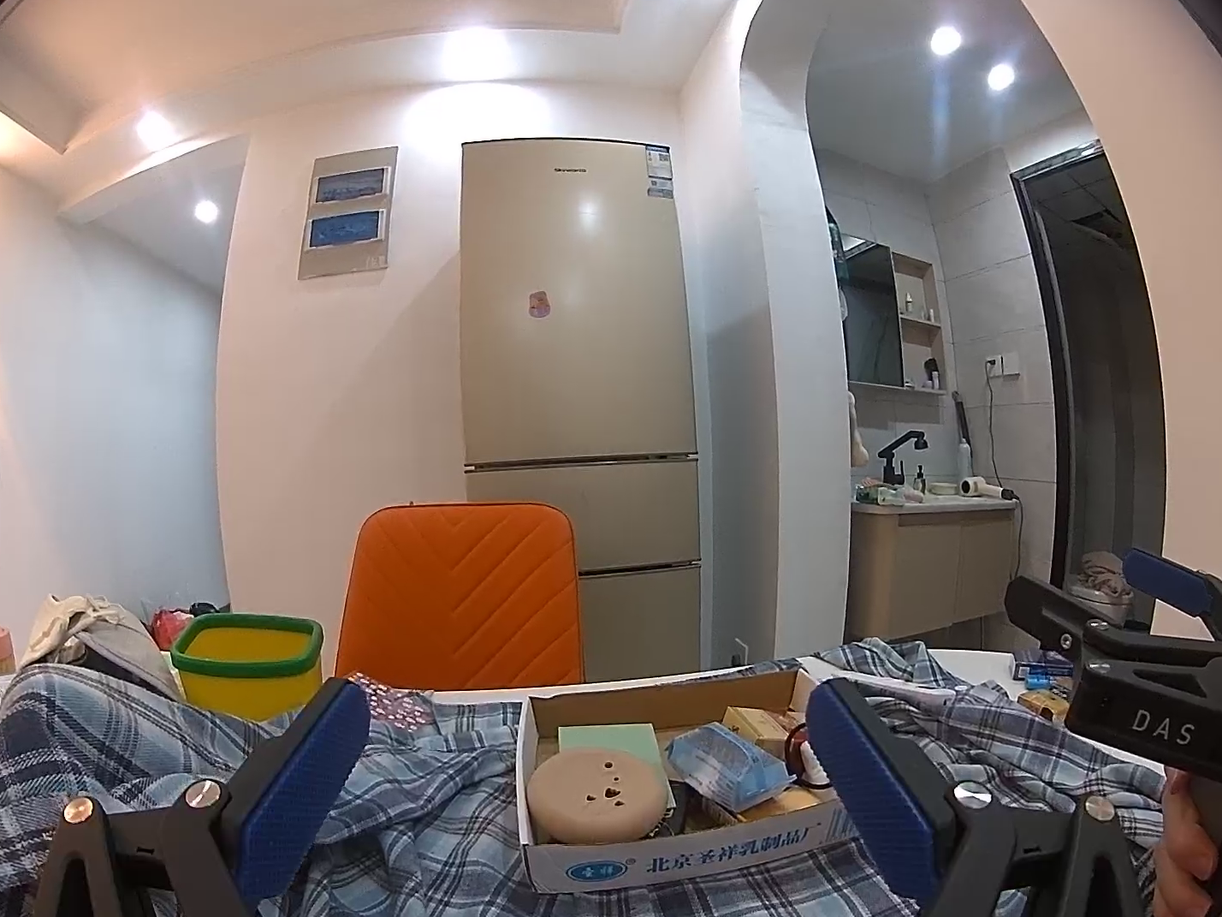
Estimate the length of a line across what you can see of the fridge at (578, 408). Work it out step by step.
Real size: about 51.7 cm
Edges: (463, 414), (693, 403)
Size in the image = sqrt((693 - 463)^2 + (414 - 403)^2) = 230 px
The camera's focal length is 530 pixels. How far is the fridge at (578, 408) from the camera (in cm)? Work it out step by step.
Distance = focal length * real size / size in the image = 530 * 51.7 / 230 = 119.1 cm
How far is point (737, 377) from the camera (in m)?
1.503
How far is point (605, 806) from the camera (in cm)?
26.5
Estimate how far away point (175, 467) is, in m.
2.529
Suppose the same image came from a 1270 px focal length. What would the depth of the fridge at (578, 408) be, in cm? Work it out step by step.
Distance = focal length * real size / size in the image = 1270 * 51.7 / 230 = 285.5 cm
